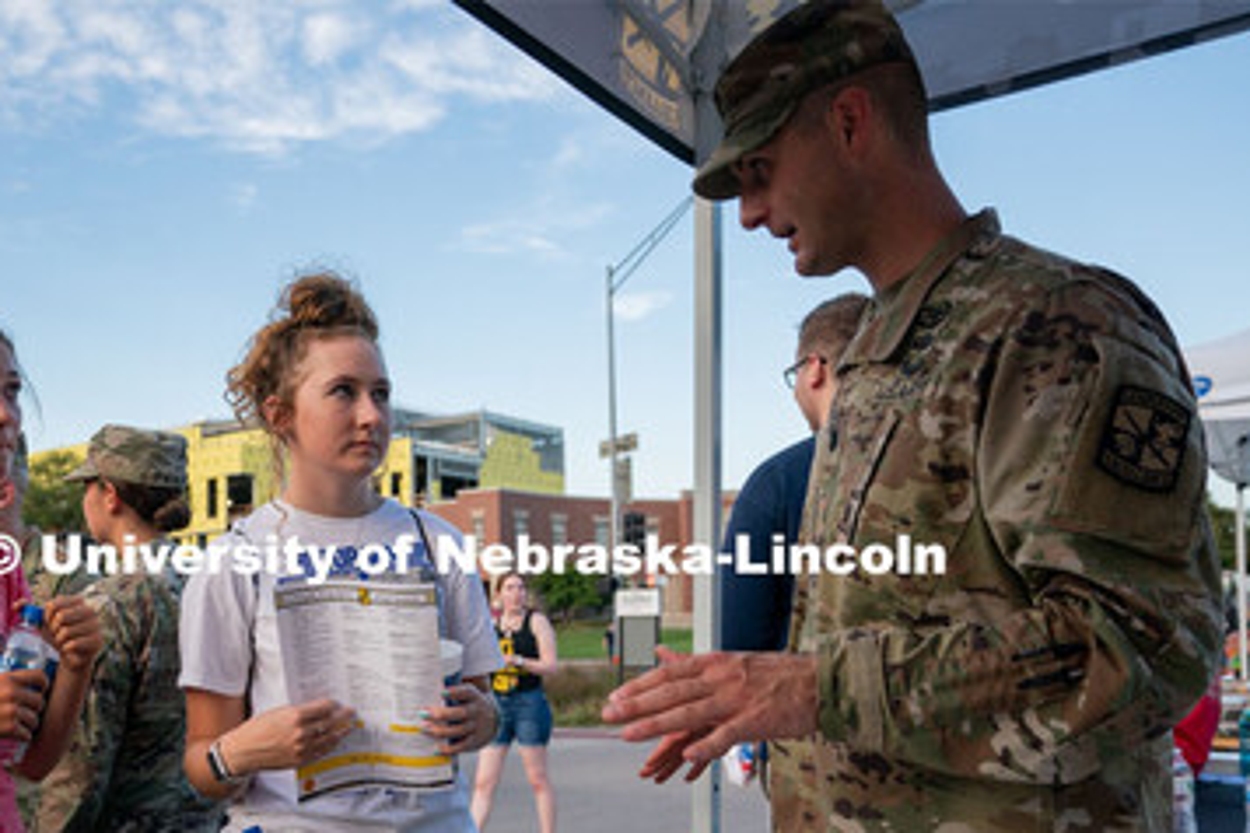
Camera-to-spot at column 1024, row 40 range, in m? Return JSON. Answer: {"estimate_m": 1.99}
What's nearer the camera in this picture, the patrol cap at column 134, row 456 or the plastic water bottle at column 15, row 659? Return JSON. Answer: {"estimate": "plastic water bottle"}
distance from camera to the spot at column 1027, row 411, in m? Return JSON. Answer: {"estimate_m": 0.93}
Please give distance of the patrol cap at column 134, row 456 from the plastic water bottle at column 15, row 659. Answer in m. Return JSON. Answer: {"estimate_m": 0.78}
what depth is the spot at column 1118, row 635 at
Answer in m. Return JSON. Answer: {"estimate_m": 0.87}
